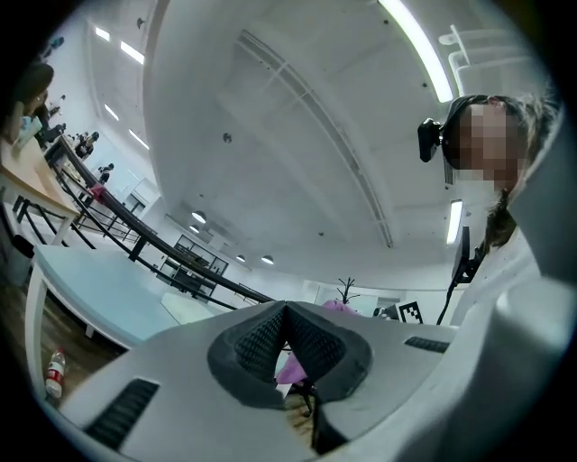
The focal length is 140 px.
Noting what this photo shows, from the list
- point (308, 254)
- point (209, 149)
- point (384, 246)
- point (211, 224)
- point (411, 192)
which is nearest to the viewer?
point (411, 192)

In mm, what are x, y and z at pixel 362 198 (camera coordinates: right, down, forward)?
(1750, -760, 2947)

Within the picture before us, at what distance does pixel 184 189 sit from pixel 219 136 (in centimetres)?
296.3

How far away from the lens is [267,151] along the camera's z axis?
277.6cm

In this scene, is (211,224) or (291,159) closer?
(291,159)

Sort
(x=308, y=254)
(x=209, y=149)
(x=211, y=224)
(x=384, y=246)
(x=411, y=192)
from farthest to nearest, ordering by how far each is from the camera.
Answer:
(x=211, y=224) > (x=308, y=254) > (x=384, y=246) > (x=209, y=149) > (x=411, y=192)

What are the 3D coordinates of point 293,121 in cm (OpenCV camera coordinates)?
(8.4, -201.7, 210.2)

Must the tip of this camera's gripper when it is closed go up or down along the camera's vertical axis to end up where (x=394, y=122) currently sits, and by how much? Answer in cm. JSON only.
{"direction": "up", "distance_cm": 173.0}

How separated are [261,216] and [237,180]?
153.3cm

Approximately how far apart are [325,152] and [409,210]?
2314 millimetres

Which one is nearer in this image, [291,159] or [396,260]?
[291,159]

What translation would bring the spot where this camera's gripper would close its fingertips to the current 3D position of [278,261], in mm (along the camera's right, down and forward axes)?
(-495, 1315, 5939)

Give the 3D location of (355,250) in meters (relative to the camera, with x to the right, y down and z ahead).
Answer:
(2.227, 0.647, 4.251)

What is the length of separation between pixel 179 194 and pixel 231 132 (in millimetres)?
3575

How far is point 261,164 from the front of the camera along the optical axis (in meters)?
3.098

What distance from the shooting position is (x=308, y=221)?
4.270 meters

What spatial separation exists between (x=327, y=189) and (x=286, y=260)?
3.677m

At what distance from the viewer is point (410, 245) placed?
3.216m

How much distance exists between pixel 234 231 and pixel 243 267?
7.795ft

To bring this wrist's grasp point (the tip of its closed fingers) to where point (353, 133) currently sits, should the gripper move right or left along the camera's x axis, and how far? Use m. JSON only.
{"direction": "right", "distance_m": 1.036}

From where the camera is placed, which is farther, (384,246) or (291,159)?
(384,246)

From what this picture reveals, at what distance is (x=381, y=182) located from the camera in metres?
2.296

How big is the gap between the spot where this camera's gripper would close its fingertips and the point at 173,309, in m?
0.730

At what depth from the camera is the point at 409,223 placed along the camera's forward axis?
2756 millimetres

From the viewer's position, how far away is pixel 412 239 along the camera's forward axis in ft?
10.183

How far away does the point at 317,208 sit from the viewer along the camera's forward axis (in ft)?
12.148

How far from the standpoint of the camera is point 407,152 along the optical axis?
1.693 metres
